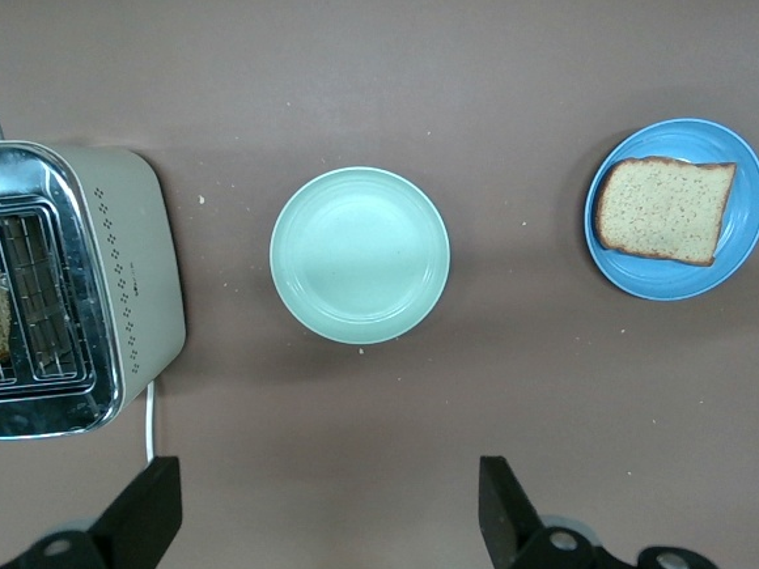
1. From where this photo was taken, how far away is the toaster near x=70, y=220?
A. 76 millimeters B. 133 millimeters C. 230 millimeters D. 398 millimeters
D
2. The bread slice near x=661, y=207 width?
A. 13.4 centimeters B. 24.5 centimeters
A
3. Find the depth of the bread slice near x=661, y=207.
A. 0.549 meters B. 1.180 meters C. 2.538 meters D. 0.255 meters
A
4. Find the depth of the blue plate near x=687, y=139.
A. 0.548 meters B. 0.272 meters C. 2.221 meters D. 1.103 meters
A
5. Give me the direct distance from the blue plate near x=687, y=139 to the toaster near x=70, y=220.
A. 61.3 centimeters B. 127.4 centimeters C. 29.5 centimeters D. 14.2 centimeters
A
